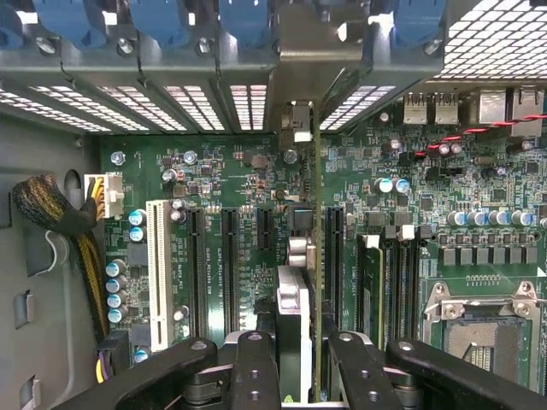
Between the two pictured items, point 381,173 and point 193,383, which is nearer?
point 193,383

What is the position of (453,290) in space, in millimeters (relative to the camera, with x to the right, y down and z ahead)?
(113, 51, 208)

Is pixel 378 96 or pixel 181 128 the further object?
pixel 181 128

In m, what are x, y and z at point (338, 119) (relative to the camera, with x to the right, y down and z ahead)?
(0.031, -0.042, 0.157)

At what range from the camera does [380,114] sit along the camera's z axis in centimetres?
18.8

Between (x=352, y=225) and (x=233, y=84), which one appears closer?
(x=233, y=84)

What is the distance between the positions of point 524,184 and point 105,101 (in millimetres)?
233

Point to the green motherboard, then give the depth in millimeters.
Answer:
(232, 171), 198 millimeters

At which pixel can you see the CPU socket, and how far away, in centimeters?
(482, 329), 20.9 centimeters

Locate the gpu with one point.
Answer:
(293, 301)

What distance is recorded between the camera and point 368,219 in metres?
0.199

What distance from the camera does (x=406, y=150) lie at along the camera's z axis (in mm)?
201

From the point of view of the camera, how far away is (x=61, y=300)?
6.59 inches

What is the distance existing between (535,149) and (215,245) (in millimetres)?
204

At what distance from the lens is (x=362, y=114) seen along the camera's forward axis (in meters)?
0.149

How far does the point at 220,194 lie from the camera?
0.199 m

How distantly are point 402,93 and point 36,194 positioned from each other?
14.2 centimetres

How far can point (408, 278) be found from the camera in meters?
0.204

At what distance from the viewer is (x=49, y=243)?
0.500 ft

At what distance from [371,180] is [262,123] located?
7.7 cm
